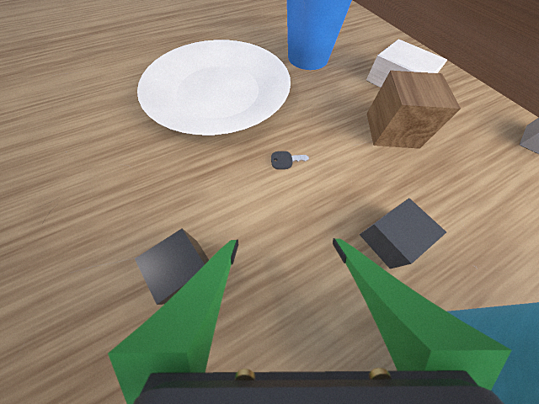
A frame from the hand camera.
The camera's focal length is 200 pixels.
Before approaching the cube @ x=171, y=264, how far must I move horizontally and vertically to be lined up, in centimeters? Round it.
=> 8 to the left, 1 down
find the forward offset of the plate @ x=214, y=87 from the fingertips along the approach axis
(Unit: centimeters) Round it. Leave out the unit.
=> 17
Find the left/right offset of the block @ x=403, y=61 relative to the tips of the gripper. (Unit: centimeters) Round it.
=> 15 to the right
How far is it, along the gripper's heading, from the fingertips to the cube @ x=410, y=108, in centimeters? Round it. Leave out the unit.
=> 8
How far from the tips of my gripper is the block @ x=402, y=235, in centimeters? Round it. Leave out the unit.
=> 9
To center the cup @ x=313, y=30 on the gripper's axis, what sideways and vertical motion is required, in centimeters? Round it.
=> 4 to the right, 19 up
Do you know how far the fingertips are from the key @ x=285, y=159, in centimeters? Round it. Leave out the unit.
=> 10
